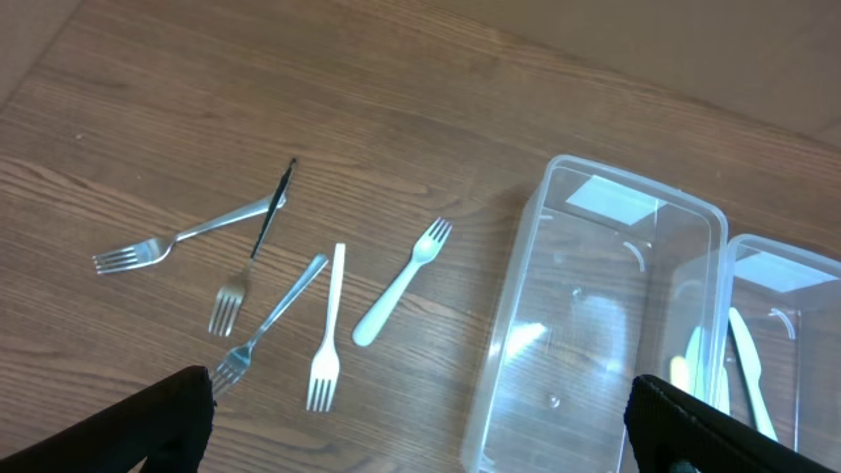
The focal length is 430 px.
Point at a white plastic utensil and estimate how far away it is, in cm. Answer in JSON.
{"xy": [427, 247], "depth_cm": 46.7}
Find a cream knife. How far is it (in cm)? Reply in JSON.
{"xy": [749, 356], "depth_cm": 47.2}
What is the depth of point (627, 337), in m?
0.467
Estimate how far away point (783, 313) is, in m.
0.495
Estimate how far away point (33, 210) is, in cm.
43.5
